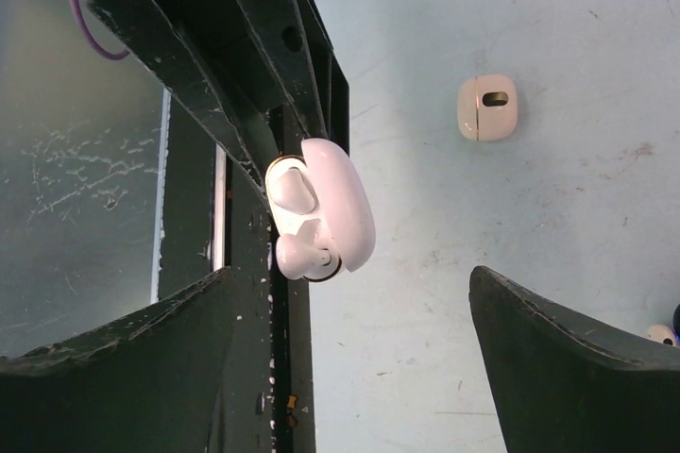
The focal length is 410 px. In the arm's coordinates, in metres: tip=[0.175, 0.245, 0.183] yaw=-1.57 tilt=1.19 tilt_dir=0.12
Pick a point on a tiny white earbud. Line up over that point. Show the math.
Tiny white earbud: pixel (298, 257)
Where the gripper would land: (351, 275)
Offset right in the picture ~ -0.020 m
Offset up in the picture ~ 0.008 m
Picture right, in the arm's axes = (cos(yaw), sin(yaw)) = (cos(-1.57), sin(-1.57)) = (0.001, -1.000)
Picture up, in the arm's axes = (-sin(yaw), cos(yaw)) = (1.000, 0.001)
Move = offset right * picture right + offset up * picture up = -0.020 * (0.001, -1.000) + 0.008 * (1.000, 0.001) = (0.008, 0.020) m
New position = tip + move = (0.175, 0.245) + (0.008, 0.020) = (0.183, 0.265) m
Length of the move = sqrt(0.008**2 + 0.020**2) = 0.022 m
Lined up before the move (within 0.02 m)? 0.022 >= 0.02, so no
